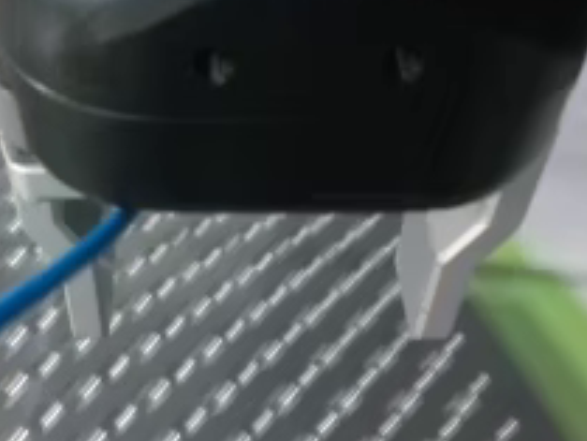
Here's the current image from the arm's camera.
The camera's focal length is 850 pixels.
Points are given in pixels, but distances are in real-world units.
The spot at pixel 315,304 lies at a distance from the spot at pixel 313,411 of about 2 in.
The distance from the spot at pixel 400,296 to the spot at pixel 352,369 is 2 in.
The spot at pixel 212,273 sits 12 in from the camera.
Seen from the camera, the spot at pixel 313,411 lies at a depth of 10 in.
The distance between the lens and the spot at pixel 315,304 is 12 in.
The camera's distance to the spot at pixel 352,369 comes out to 11 in.
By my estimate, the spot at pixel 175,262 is 12 in from the camera.
